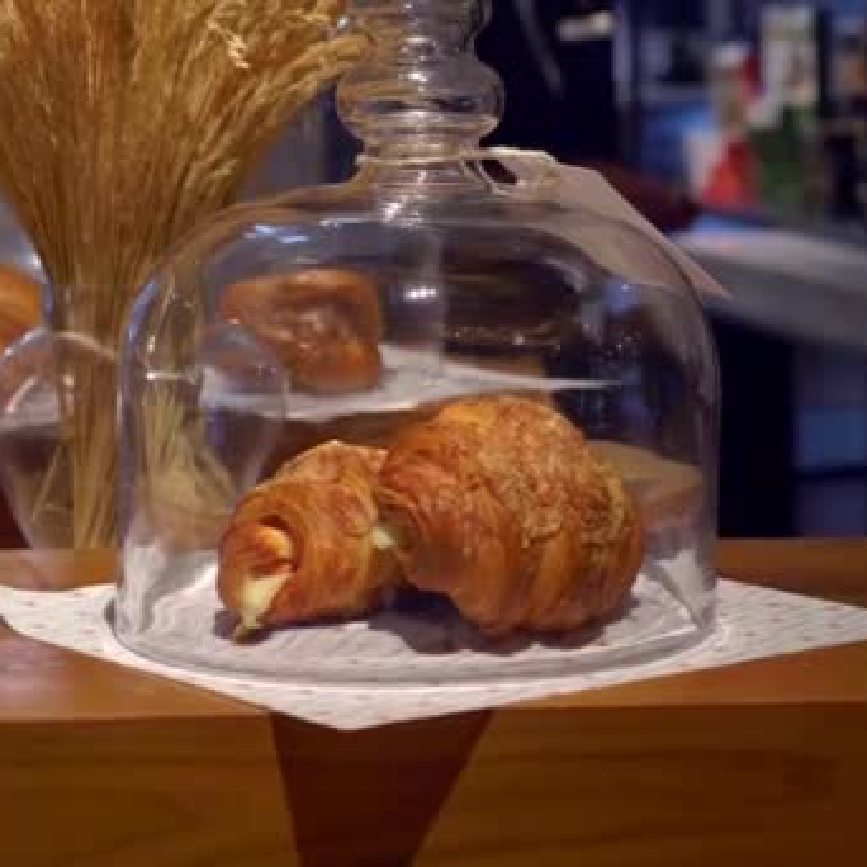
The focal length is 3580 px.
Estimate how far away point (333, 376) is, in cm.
162.1
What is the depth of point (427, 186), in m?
1.484
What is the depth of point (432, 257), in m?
1.472
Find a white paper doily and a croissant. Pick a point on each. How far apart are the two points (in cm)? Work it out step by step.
White paper doily: at (378, 708), depth ≈ 133.0 cm
Croissant: at (510, 518), depth ≈ 138.1 cm
Offset across the image ≈ 8.6 cm
Depth offset = 138.1 - 133.0 = 5.1 cm
Straight-line distance = √(offset across the image² + depth offset²) = √(8.6² + 5.1²) = 10.0 cm
